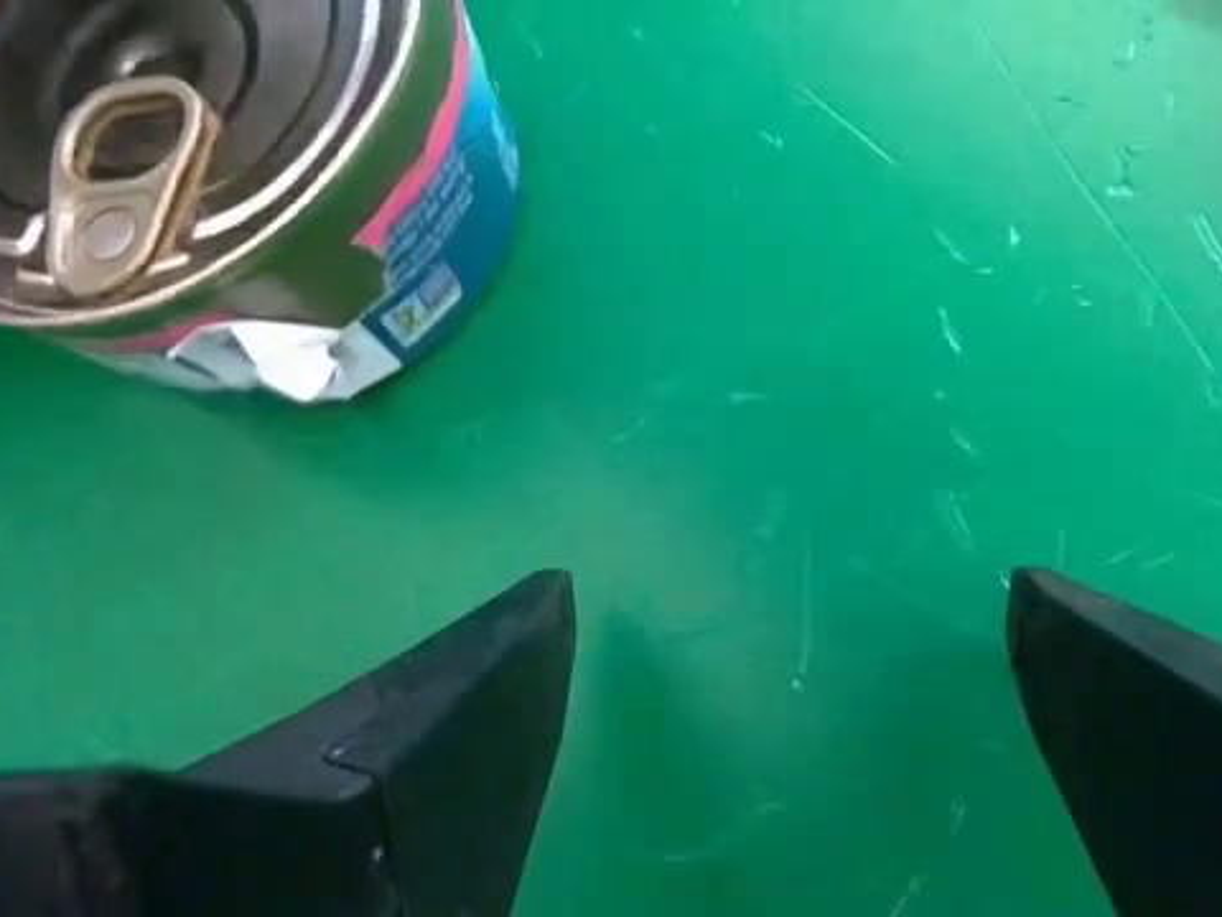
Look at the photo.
[INFO] the torn label tip-to-tip length: 3.3 cm.
[INFO] distance the torn label @ (301, 357) to the mat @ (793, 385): 7.4 cm.
[INFO] estimated depth of the torn label: 12.1 cm.
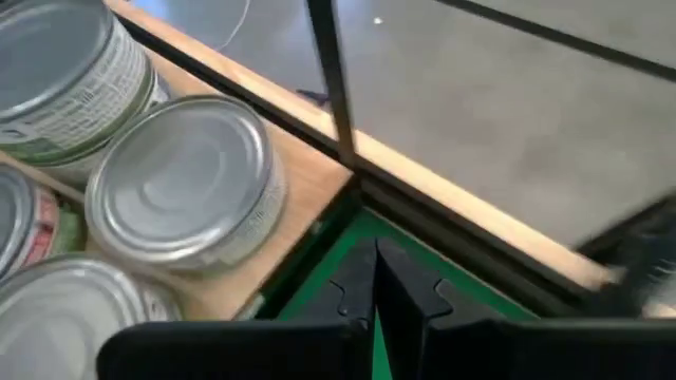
[INFO] estimated depth of the silver tin: 15.1 cm.
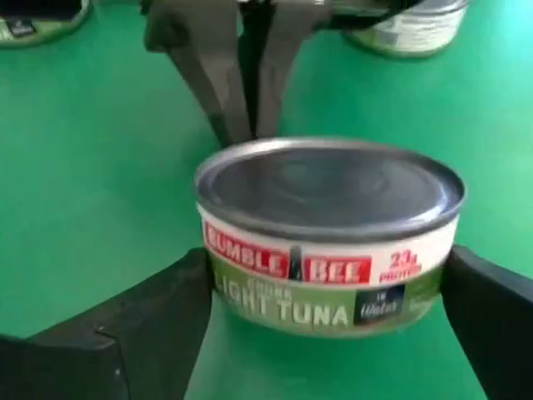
[INFO] estimated depth of the silver-lidded tuna can: 8.2 cm.
